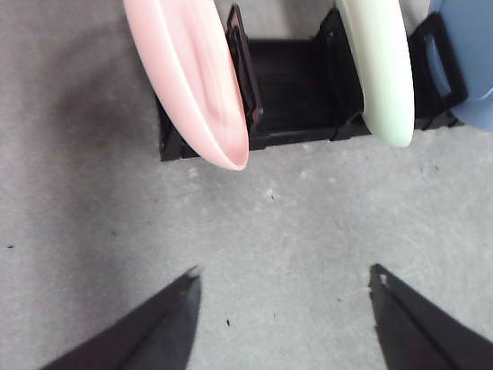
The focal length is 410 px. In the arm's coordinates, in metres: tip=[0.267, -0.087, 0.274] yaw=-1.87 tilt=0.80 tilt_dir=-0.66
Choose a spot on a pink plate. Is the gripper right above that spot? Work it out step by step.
Pink plate: pixel (191, 97)
Going straight down, the gripper lands at: (187, 320)
Gap right in the image ≈ -0.028 m
Gap up in the image ≈ 0.111 m
Image right, in the arm's axes = (cos(yaw), sin(yaw)) = (cos(-1.87), sin(-1.87)) = (-0.295, -0.956)
Image up, in the arm's axes = (-sin(yaw), cos(yaw)) = (0.956, -0.295)
Move = gap right × image right + gap up × image up = -0.028 × (-0.295, -0.956) + 0.111 × (0.956, -0.295) = (0.114, -0.006) m
New position = tip + move = (0.267, -0.087) + (0.114, -0.006) = (0.381, -0.093) m
Length of the move = √(0.114² + (-0.006)²) = 0.114 m
Lined up (within 0.02 m)? 0.114 ≥ 0.02, so no
